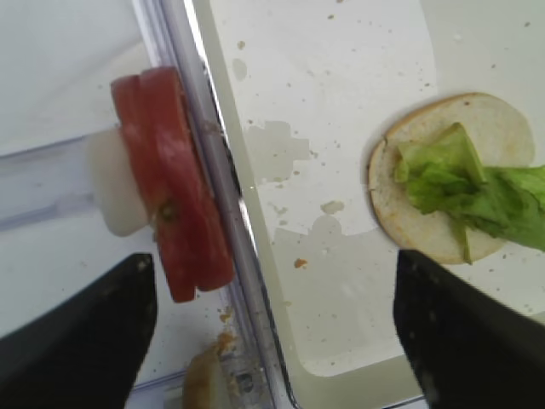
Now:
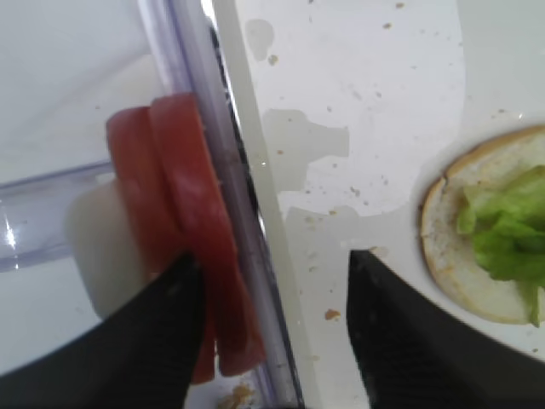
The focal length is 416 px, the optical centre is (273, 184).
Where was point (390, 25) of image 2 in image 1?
[333, 16]
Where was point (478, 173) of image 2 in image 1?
[409, 133]
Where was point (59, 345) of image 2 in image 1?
[64, 297]
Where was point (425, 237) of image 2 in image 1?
[372, 190]
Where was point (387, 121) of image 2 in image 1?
[336, 94]
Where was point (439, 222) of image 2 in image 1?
[382, 177]
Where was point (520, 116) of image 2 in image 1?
[442, 89]
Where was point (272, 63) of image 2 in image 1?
[240, 48]
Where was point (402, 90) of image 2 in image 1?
[346, 69]
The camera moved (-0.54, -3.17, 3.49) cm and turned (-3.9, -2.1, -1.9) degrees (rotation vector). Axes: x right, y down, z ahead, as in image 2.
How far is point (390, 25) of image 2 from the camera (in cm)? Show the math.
In image 1: (333, 16)
Lens distortion: small
Corrected for the turn = (333, 16) rotated by (3.9, 2.1, 1.9) degrees = (357, -17)
Shift in y = -17 - 25 = -42 px
Pixels from centre = -17 - 184 = -201 px
Depth = (focal length * move down - pixels from centre * move ahead) / shift = (416 * (-3.17) - (-201) * 3.49) / (-42) = (-1318.72 - (-701.49)) / (-42) = -617.23 / (-42) = 14.7 cm
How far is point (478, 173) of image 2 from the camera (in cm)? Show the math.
In image 1: (409, 133)
Lens distortion: small
Corrected for the turn = (409, 133) rotated by (3.9, 2.1, 1.9) degrees = (430, 108)
Shift in y = 108 - 173 = -65 px
Pixels from centre = 108 - 184 = -76 px
Depth = (focal length * move down - pixels from centre * move ahead) / shift = (416 * (-3.17) - (-76) * 3.49) / (-65) = (-1318.72 - (-265.24)) / (-65) = -1053.48 / (-65) = 16.2 cm
